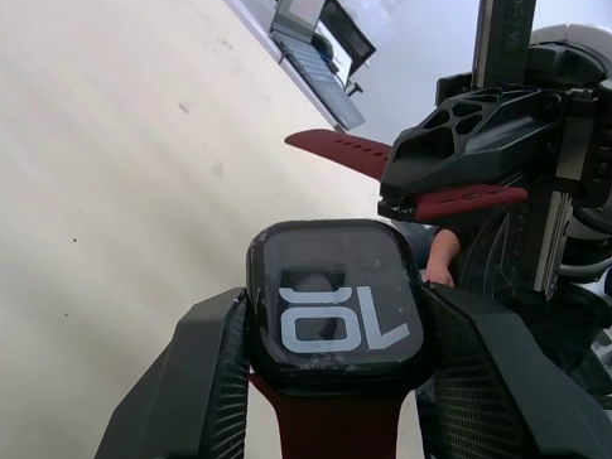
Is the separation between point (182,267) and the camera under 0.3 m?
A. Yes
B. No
A. Yes
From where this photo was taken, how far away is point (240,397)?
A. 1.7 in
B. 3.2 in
B. 3.2 in
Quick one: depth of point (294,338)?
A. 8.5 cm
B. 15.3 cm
A. 8.5 cm
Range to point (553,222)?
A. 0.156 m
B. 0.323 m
A. 0.156 m
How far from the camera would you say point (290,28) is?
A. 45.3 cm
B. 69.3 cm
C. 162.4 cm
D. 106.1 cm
D. 106.1 cm
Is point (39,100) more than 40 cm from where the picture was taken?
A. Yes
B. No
B. No
